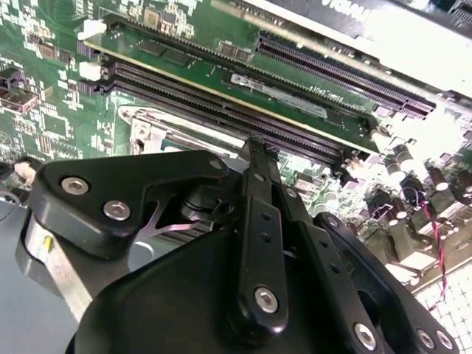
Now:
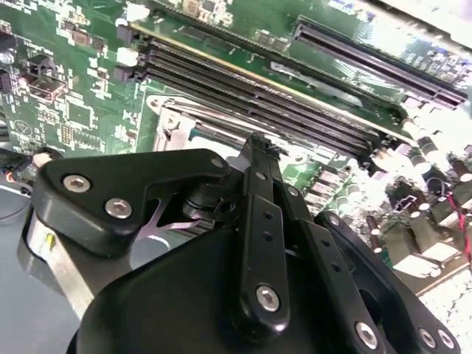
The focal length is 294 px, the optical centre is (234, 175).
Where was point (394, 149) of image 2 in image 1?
[364, 159]
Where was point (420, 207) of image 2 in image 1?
[398, 215]
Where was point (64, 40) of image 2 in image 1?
[32, 53]
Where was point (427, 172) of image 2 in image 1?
[403, 181]
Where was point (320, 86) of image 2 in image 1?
[283, 98]
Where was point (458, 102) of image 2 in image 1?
[427, 112]
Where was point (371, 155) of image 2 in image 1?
[342, 165]
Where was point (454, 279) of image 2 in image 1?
[432, 289]
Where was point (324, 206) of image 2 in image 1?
hidden
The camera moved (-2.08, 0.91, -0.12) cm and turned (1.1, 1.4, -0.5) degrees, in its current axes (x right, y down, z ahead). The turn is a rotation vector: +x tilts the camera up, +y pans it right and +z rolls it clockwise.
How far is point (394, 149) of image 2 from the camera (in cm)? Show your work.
Same point in image 1: (364, 159)
Lens distortion: small
Without the rotation = (364, 159) rotated by (-1.1, -1.4, 0.5) degrees = (356, 166)
Parallax in x = 356 - 394 = -38 px
Pixels from centre = 356 - 234 = 122 px
Depth = (focal length × move right - pixels from centre × move ahead) / parallax = (294 × (-2.08) - 122 × (-0.12)) / (-38) = (-611.52 - (-14.64)) / (-38) = -596.88 / (-38) = 15.7 cm
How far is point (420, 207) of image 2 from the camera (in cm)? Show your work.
Same point in image 1: (398, 215)
Lens distortion: small
Without the rotation = (398, 215) rotated by (-1.1, -1.4, 0.5) degrees = (389, 222)
Parallax in x = 389 - 420 = -31 px
Pixels from centre = 389 - 234 = 155 px
Depth = (focal length × move right - pixels from centre × move ahead) / parallax = (294 × (-2.08) - 155 × (-0.12)) / (-31) = (-611.52 - (-18.6)) / (-31) = -592.92 / (-31) = 19.1 cm
